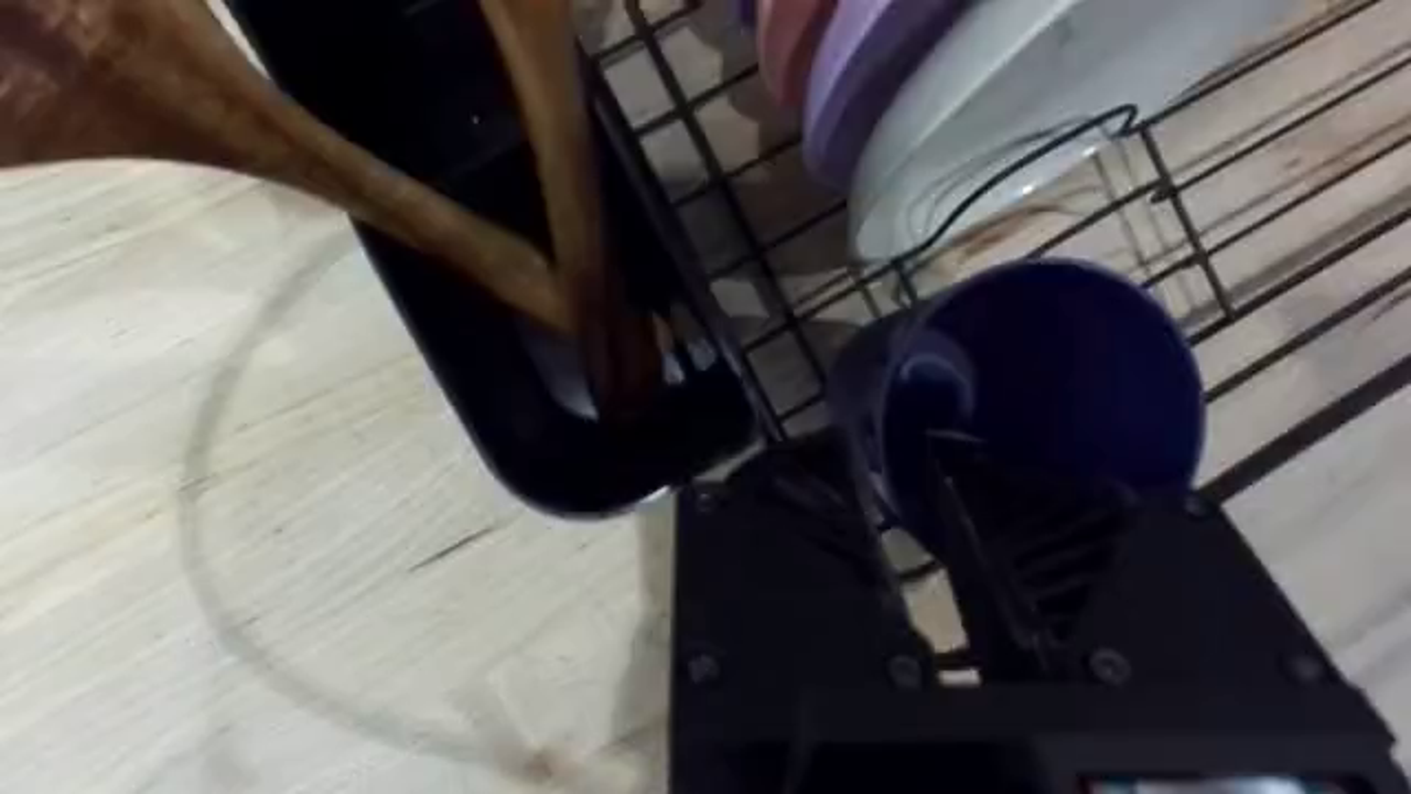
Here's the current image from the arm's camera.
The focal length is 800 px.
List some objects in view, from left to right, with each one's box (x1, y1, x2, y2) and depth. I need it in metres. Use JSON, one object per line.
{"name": "wooden spoon", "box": [0, 0, 584, 333], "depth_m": 0.106}
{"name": "wooden spoon", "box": [481, 0, 661, 419], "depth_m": 0.212}
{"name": "black wire dish rack", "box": [593, 0, 1411, 503], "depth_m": 0.297}
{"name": "purple bowl", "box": [805, 0, 968, 190], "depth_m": 0.178}
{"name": "white bowl", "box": [851, 0, 1296, 260], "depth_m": 0.231}

